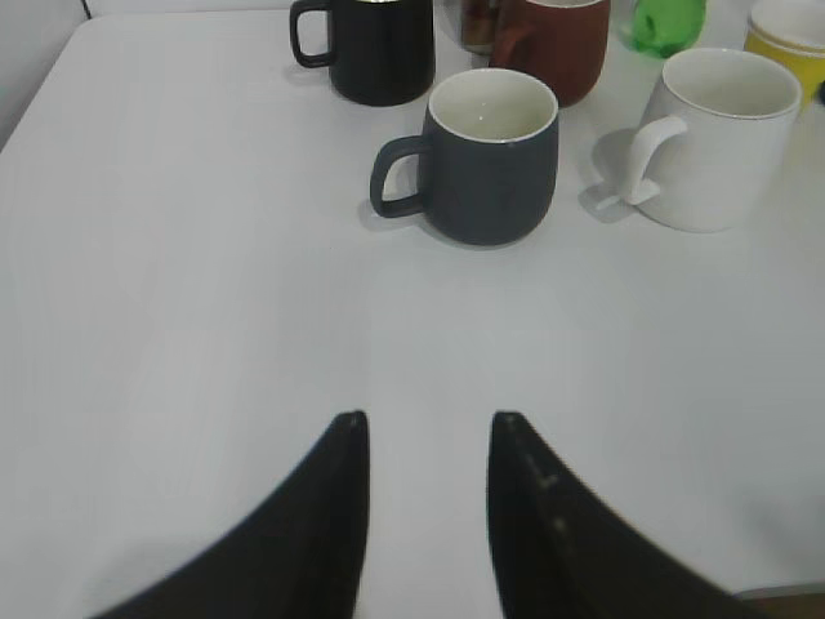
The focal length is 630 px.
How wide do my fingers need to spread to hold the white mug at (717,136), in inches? 3.4 inches or so.
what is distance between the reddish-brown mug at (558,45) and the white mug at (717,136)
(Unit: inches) ~6.1 inches
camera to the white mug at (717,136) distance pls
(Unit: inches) 14.5 inches, roughly.
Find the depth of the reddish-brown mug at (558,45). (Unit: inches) The reddish-brown mug at (558,45) sits about 18.6 inches away.
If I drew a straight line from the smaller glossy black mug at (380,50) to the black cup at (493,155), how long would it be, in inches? It comes to 7.3 inches.
